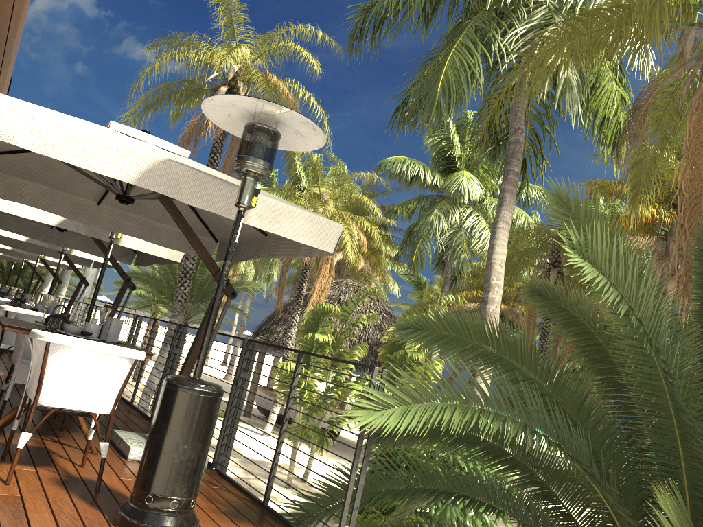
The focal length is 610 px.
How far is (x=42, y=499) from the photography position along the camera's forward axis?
3.00 metres

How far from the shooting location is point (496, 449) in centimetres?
469

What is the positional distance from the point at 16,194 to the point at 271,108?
10.5 ft

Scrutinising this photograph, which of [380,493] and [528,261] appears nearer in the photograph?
[380,493]

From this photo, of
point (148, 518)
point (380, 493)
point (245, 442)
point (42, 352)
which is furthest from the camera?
point (245, 442)

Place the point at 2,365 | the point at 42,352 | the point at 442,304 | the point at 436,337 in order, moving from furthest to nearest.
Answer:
the point at 442,304 > the point at 2,365 > the point at 436,337 > the point at 42,352

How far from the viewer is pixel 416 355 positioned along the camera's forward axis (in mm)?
10225

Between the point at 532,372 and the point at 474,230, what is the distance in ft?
75.9

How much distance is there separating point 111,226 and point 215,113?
2.70 metres

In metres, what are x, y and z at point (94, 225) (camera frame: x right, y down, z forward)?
(-2.33, -0.24, 5.52)

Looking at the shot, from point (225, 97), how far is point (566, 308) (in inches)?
140

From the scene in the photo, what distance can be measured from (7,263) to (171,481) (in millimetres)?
32250

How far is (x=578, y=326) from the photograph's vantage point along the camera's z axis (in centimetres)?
509

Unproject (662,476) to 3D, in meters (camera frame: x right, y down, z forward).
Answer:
(2.00, 1.44, 3.91)

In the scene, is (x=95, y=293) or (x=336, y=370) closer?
(x=95, y=293)

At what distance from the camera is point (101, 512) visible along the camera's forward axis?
3.02 m

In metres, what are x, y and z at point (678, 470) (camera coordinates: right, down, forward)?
(2.07, 1.38, 3.85)

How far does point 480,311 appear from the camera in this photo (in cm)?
1123

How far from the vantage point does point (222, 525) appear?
10.6ft

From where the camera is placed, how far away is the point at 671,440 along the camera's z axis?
3.96 meters

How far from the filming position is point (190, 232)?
476 centimetres

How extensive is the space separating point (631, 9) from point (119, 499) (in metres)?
7.13

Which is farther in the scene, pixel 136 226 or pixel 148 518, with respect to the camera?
pixel 136 226
